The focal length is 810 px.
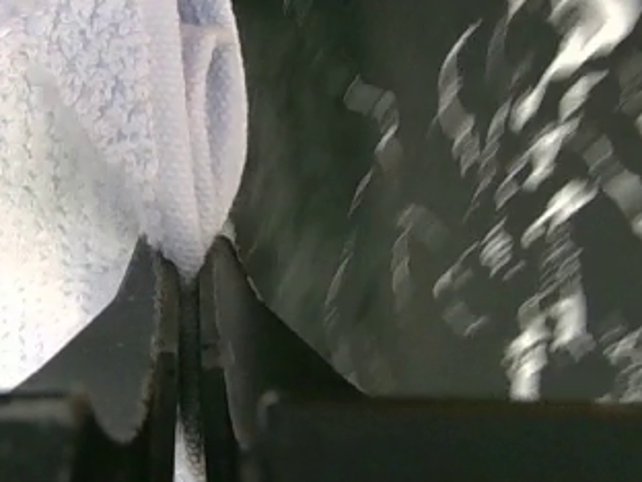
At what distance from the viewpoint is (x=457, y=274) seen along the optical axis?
0.259 metres

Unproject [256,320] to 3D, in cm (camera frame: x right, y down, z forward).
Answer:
(-0.8, 1.0, 10.2)

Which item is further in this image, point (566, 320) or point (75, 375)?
point (566, 320)

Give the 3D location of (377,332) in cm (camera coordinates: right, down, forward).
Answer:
(1.6, 2.7, 25.6)

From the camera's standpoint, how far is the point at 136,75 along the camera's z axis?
13.3cm

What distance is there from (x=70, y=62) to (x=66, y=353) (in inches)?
2.54

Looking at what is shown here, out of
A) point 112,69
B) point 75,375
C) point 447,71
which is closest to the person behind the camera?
point 75,375

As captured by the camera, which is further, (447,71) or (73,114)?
(447,71)

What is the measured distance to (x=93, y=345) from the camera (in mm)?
92

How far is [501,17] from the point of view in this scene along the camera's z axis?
239mm

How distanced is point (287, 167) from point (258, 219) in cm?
1.7

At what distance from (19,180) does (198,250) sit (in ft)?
0.135

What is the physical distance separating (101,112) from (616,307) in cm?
20.2

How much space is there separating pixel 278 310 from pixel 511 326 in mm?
78

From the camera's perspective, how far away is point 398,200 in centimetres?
24.5

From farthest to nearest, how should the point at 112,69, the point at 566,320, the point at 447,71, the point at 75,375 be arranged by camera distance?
the point at 566,320
the point at 447,71
the point at 112,69
the point at 75,375

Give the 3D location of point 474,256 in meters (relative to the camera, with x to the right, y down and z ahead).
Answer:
(0.046, 0.004, 0.259)

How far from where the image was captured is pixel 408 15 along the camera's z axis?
229mm

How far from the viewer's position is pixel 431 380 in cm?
26.7

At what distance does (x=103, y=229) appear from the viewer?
14.7 centimetres

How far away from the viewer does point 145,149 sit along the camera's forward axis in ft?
0.449

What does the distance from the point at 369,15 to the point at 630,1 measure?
0.084 m

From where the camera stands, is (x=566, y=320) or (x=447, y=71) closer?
(x=447, y=71)
